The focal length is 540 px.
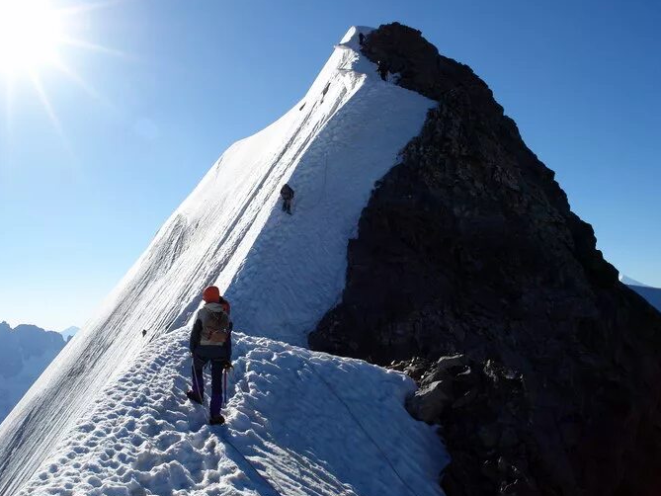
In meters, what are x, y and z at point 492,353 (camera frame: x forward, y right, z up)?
(17.28, 4.97, -3.24)

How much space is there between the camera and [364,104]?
2699 centimetres

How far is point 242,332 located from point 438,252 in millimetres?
8668

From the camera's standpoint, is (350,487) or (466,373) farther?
(466,373)

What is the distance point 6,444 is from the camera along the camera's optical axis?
28.0 meters

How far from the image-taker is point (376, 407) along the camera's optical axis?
469 inches

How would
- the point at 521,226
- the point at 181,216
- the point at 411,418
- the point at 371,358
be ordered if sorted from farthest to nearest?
the point at 181,216 → the point at 521,226 → the point at 371,358 → the point at 411,418

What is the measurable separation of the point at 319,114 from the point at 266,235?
12.7 meters

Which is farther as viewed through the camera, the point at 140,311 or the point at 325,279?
the point at 140,311

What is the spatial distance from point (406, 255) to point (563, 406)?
23.3 feet

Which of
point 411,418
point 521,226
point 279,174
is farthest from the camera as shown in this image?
point 279,174

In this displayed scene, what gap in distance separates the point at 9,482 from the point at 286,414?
17309 millimetres

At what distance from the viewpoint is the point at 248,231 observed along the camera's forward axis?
22.3 metres

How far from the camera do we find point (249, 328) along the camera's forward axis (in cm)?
1572

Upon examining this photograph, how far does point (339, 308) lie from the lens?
17.8m

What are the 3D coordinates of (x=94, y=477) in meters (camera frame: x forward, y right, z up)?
(7.64, -3.40, -3.30)

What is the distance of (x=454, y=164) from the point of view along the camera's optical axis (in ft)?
74.4

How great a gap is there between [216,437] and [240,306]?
762 centimetres

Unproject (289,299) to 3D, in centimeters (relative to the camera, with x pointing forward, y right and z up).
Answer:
(1757, -136, -168)

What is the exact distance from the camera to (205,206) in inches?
1479

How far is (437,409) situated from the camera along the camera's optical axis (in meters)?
12.0

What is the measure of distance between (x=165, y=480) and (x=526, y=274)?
51.9ft

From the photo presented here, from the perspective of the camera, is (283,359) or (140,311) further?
(140,311)
